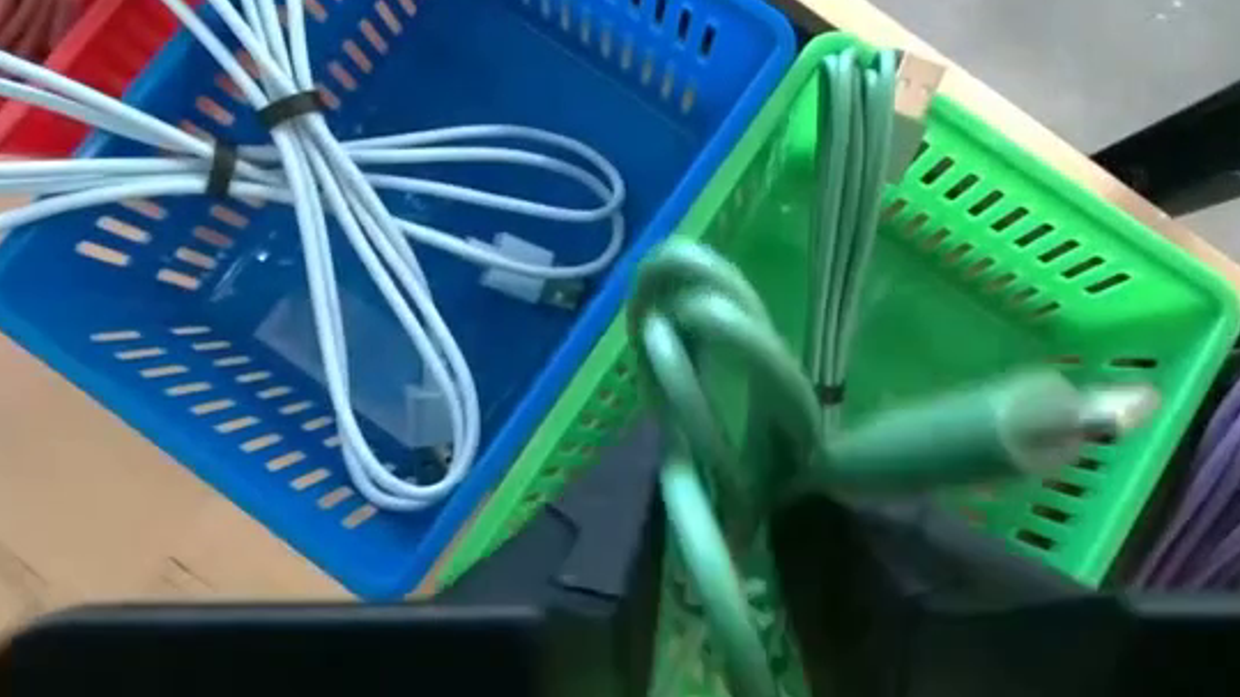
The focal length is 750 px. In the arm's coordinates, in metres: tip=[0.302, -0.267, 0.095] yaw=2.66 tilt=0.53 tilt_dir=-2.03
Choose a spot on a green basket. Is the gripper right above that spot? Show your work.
Green basket: pixel (1052, 240)
Where the gripper would land: (725, 438)
Gap right in the image ≈ 0.085 m
Gap up in the image ≈ 0.048 m
Image right, in the arm's axes = (cos(yaw), sin(yaw)) = (cos(2.66), sin(2.66)) = (-0.886, 0.463)
Image up, in the arm's axes = (-sin(yaw), cos(yaw)) = (-0.463, -0.886)
Move = gap right * image right + gap up * image up = 0.085 * (-0.886, 0.463) + 0.048 * (-0.463, -0.886) = (-0.098, -0.003) m
Goal = tip + move = (0.302, -0.267) + (-0.098, -0.003) = (0.204, -0.270) m
Length of the move = sqrt((-0.098)^2 + (-0.003)^2) = 0.098 m
Lined up (within 0.02 m)? 0.098 >= 0.02, so no
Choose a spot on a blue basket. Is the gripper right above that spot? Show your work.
Blue basket: pixel (590, 10)
Where the gripper would land: (725, 438)
Gap right in the image ≈ -0.030 m
Gap up in the image ≈ 0.113 m
Image right, in the arm's axes = (cos(yaw), sin(yaw)) = (cos(2.66), sin(2.66)) = (-0.886, 0.463)
Image up, in the arm's axes = (-sin(yaw), cos(yaw)) = (-0.463, -0.886)
Move = gap right * image right + gap up * image up = -0.030 * (-0.886, 0.463) + 0.113 * (-0.463, -0.886) = (-0.026, -0.114) m
Goal = tip + move = (0.302, -0.267) + (-0.026, -0.114) = (0.276, -0.381) m
Length of the move = sqrt((-0.026)^2 + (-0.114)^2) = 0.117 m
Lined up (within 0.02 m)? 0.117 >= 0.02, so no
